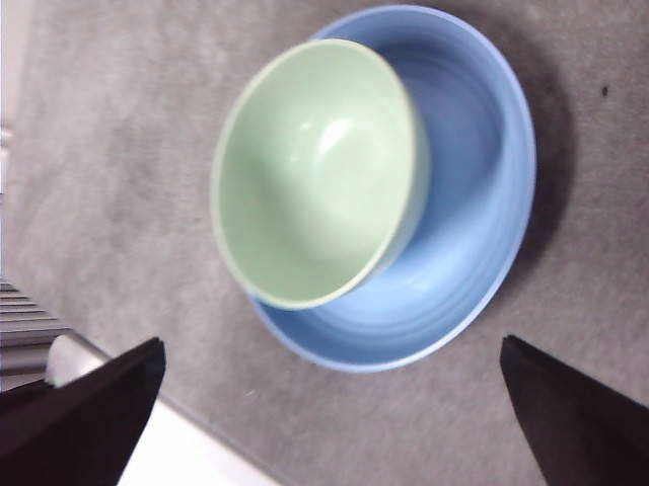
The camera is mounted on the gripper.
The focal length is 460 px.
1. How far to go forward till I'm level with the blue plate at [477, 203]?
a. 12 centimetres
b. 6 centimetres
a.
2. fingers to the green bowl at [314, 172] how far
a. 19 centimetres
b. 11 centimetres
a.
3. The blue plate at [477, 203]: lateral and vertical shift needed to align the TCP?
a. 7 centimetres right and 1 centimetre up
b. 7 centimetres left and 1 centimetre up
a.
